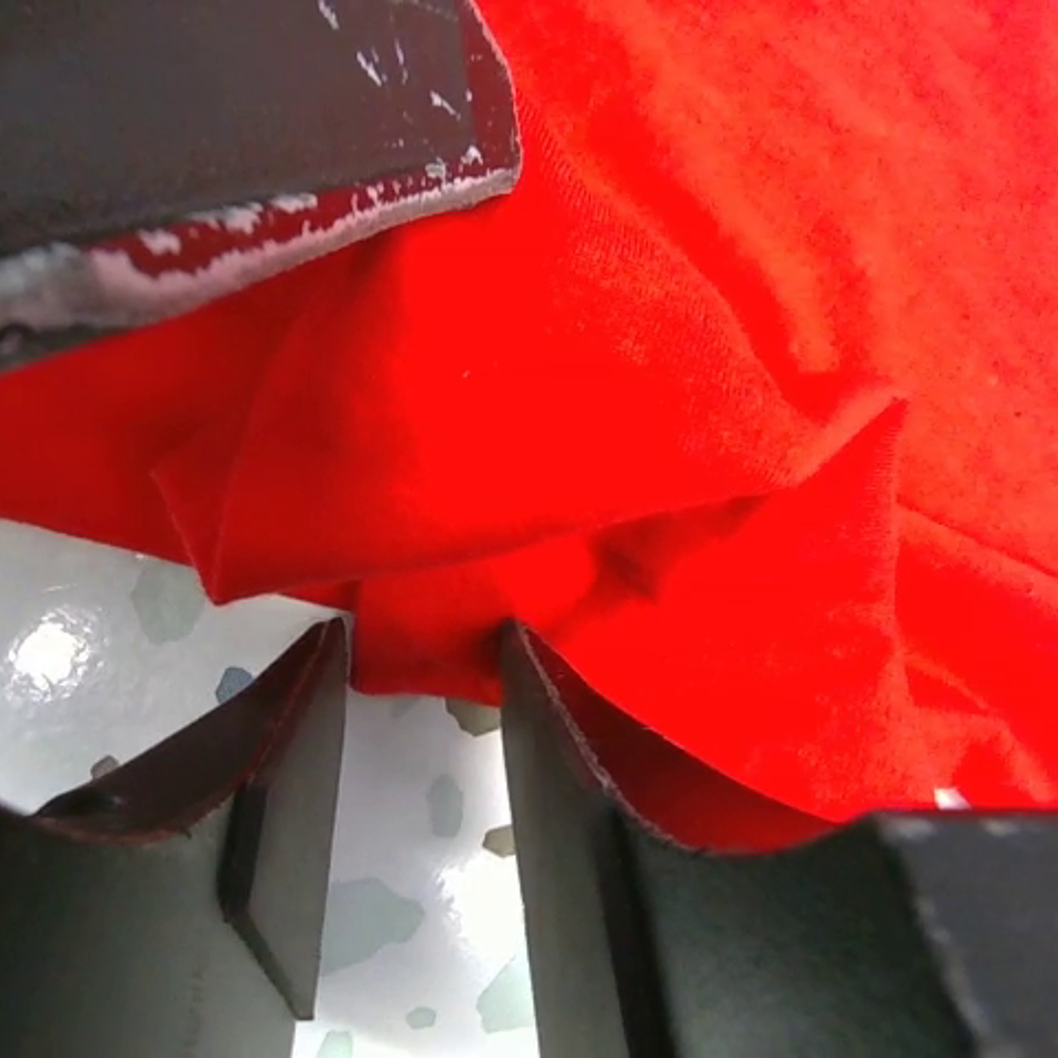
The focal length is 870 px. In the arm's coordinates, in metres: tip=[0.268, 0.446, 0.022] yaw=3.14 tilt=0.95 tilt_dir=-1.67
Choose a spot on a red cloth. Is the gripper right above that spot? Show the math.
Red cloth: at (741, 406)
Going straight down, the gripper lands at: (419, 646)
Error right in the image ≈ 0.026 m
Error up in the image ≈ 0.029 m
Image right, in the arm's axes = (cos(yaw), sin(yaw)) = (cos(3.14), sin(3.14)) = (-1.000, 0.002)
Image up, in the arm's axes = (-sin(yaw), cos(yaw)) = (-0.002, -1.000)
Move = error right * image right + error up * image up = 0.026 * (-1.000, 0.002) + 0.029 * (-0.002, -1.000) = (-0.026, -0.029) m
Goal = tip + move = (0.268, 0.446) + (-0.026, -0.029) = (0.242, 0.417) m
Distance to move = sqrt((-0.026)^2 + (-0.029)^2) = 0.039 m
Lined up (within 0.02 m)? 0.039 >= 0.02, so no
